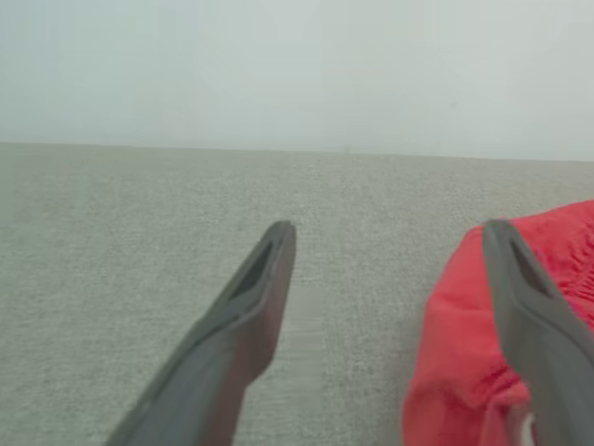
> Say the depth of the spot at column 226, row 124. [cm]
Around 50.9 centimetres
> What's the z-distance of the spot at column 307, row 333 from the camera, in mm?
Around 207 millimetres
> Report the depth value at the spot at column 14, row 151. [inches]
Around 13.9 inches
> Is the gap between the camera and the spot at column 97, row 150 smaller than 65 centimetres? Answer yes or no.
Yes
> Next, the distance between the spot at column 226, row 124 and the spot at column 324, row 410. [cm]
Around 38.3 centimetres
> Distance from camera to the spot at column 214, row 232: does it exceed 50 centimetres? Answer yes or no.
No
